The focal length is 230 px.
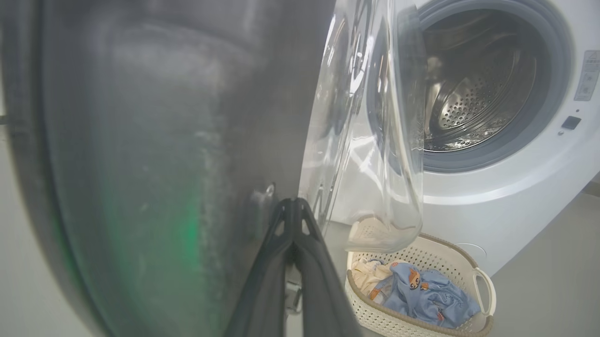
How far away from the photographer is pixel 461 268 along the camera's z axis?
1.808 feet

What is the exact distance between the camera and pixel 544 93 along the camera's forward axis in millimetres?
387

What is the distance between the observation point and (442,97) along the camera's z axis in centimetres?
46.7

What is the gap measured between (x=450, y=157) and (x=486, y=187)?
0.11 meters

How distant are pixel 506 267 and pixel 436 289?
37.0 centimetres

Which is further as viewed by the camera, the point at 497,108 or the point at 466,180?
the point at 466,180

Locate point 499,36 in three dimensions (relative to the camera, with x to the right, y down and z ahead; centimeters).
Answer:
(33.7, -24.3, 37.2)

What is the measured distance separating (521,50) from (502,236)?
0.41 meters

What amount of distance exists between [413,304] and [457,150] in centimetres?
35.5

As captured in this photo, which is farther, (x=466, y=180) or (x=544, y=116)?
(x=466, y=180)

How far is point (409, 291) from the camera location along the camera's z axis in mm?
499

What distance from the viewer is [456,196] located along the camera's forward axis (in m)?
0.54

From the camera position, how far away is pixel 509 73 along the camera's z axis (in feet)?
1.31

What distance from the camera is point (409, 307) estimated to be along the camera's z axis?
19.55 inches

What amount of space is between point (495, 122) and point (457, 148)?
83 millimetres

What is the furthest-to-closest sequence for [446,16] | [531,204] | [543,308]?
[543,308]
[531,204]
[446,16]

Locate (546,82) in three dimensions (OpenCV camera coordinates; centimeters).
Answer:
(42.7, -17.1, 37.7)

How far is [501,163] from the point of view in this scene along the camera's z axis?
1.562ft

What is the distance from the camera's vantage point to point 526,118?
1.377ft

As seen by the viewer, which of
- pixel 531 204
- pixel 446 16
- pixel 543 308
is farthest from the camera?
pixel 543 308

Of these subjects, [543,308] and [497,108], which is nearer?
[497,108]

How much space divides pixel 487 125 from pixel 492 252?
343 mm

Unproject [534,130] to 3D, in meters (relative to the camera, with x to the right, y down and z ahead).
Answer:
(0.450, -0.095, 0.424)
